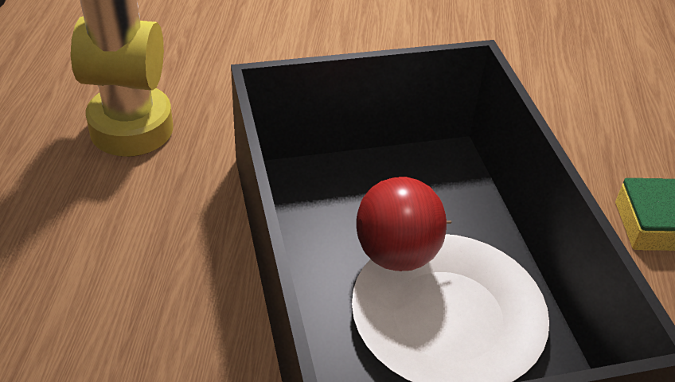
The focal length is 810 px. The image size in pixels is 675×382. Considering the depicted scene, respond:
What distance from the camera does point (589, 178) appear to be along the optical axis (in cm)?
84.1

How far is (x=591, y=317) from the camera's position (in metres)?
0.660

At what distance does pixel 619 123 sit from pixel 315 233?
1.257 feet

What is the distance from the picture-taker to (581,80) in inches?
37.91

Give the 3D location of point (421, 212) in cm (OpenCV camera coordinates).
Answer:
(6.9, 1.8, 66.7)

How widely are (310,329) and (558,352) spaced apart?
0.209 m

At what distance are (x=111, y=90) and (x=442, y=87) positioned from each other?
1.073ft

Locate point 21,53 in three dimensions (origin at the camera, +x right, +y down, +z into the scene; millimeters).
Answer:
(-368, -160, 949)

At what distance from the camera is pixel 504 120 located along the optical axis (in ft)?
2.560

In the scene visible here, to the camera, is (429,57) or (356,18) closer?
(429,57)

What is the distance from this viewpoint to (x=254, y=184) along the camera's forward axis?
26.46 inches

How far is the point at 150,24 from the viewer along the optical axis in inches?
30.35

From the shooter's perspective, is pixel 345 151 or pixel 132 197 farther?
pixel 345 151

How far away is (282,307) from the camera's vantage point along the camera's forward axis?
1.894ft

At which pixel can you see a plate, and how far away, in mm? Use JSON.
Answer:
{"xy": [453, 316], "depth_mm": 698}

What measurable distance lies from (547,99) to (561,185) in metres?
0.278

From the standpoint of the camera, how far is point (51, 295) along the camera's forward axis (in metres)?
0.702

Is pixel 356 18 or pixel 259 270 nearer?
pixel 259 270
